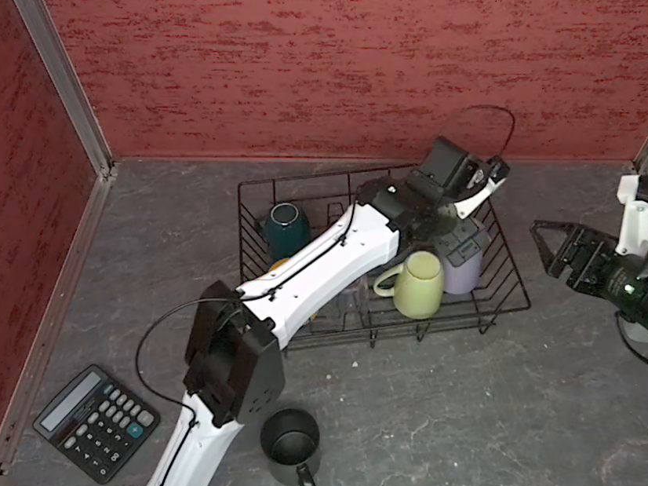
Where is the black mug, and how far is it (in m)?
(290, 437), 0.852 m
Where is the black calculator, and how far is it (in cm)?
(100, 423), 85.3 cm
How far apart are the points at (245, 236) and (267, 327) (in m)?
0.476
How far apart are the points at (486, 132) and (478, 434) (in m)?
0.620
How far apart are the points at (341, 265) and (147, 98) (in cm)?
75.4
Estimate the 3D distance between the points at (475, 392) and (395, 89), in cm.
58.6
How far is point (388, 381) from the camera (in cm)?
92.7
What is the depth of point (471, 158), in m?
0.683
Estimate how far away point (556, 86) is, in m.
1.124
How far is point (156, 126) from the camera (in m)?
1.203
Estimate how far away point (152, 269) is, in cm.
106.0
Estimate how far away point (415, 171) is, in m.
0.692
